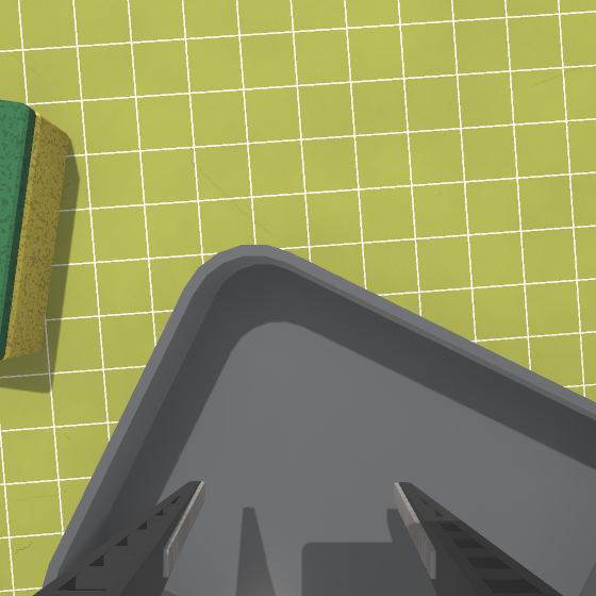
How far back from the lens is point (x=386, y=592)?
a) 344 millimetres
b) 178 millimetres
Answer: b
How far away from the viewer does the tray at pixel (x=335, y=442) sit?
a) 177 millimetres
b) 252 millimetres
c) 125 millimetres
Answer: a
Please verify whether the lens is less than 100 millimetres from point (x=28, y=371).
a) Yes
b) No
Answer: b
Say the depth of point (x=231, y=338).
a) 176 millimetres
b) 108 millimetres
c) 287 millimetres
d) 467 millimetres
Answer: a
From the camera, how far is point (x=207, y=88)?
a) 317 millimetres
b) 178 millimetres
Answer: b
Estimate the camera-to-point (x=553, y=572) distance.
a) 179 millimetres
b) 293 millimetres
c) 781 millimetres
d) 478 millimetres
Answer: a
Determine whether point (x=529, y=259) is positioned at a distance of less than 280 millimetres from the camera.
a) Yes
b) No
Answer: a
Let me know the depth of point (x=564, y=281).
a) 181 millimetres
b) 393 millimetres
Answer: a
